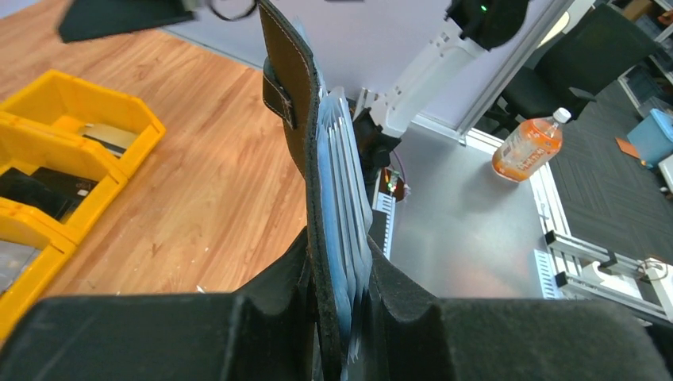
Let's figure out how wide the bottle is.
1) 5 cm
2) 10 cm
Answer:
2)
